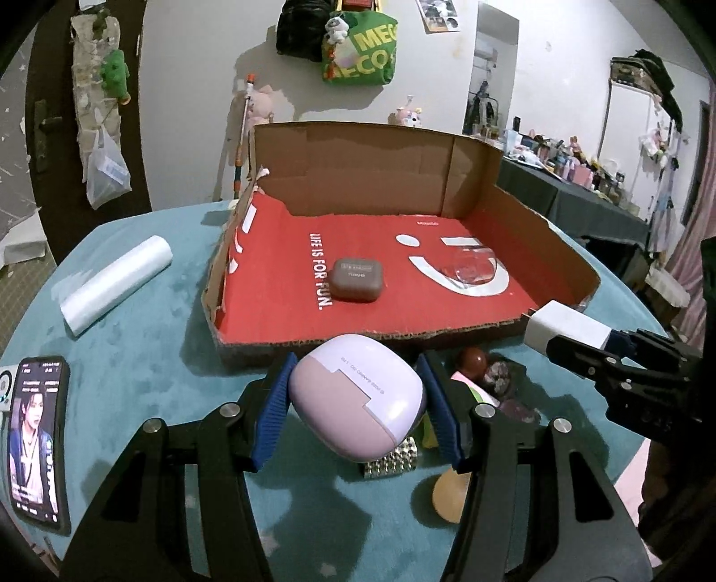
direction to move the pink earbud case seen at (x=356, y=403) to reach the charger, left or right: right
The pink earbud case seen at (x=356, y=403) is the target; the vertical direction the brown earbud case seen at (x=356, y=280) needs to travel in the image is down.
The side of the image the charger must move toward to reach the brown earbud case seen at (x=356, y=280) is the left.
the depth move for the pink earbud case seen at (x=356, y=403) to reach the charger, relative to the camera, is farther
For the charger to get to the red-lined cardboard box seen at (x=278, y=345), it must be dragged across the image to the left.
